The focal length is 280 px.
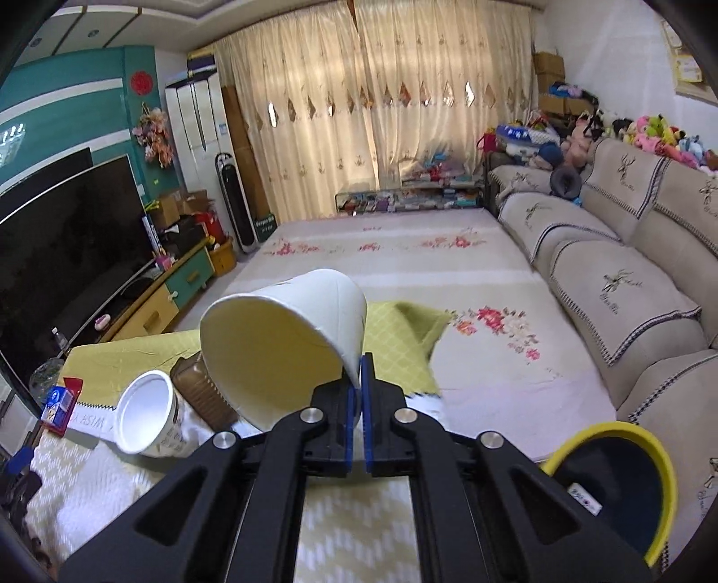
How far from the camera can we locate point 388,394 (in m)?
0.09

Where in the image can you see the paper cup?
(287, 341)

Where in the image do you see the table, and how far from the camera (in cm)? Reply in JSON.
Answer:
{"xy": [350, 529], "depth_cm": 14.8}

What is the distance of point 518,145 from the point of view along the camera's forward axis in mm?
1537

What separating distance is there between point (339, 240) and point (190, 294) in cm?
116.6

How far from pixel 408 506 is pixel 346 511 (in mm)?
47

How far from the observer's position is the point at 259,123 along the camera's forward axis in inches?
87.50

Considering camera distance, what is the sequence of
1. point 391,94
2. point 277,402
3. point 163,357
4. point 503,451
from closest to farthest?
point 503,451 < point 277,402 < point 163,357 < point 391,94

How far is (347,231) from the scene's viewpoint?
204.5cm

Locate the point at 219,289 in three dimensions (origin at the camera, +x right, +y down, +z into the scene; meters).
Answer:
(-1.049, -0.033, 1.932)

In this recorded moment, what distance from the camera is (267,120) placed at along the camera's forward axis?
2.21 metres

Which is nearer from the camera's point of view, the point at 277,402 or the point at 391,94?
the point at 277,402

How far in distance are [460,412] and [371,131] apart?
245.9cm

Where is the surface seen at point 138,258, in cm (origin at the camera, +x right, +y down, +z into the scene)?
(-158.4, -26.4, 153.9)

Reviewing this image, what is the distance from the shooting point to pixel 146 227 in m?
1.51

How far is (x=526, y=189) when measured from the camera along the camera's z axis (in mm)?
1459

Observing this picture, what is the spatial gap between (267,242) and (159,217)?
92.5 cm

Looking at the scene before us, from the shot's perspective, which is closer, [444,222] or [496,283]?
[496,283]

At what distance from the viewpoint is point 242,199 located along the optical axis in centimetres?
216.1
